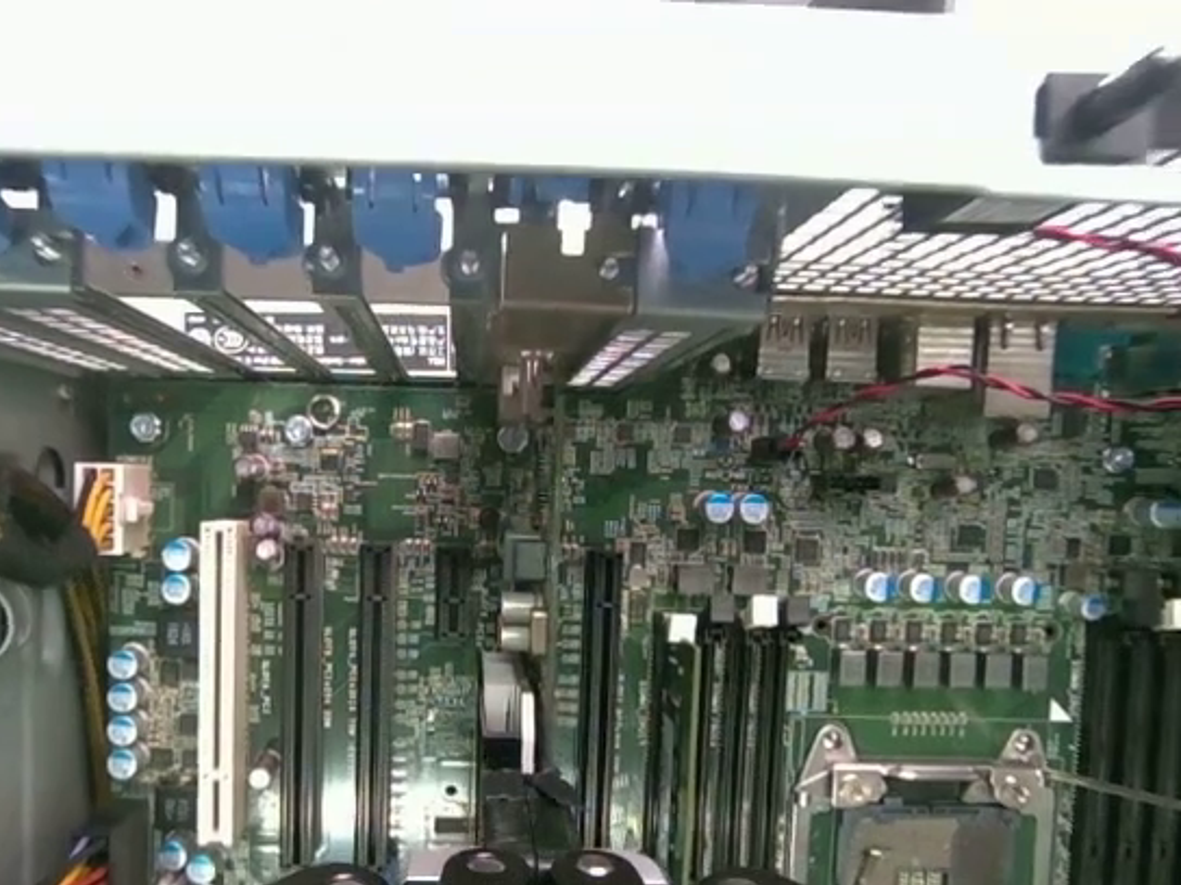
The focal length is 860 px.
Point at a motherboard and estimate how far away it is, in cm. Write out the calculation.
Position in the image: (797, 638)
Edges: (111, 611), (1081, 673)
Apparent span = √((1081 − 111)² + (673 − 611)²) = 972 px
Physical span ≈ 27.3 cm
Depth = focal length × physical span / apparent span = 860 × 27.3 / 972 = 24.2 cm
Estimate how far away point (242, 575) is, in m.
0.228
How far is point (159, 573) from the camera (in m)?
0.232
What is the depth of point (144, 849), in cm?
22.9
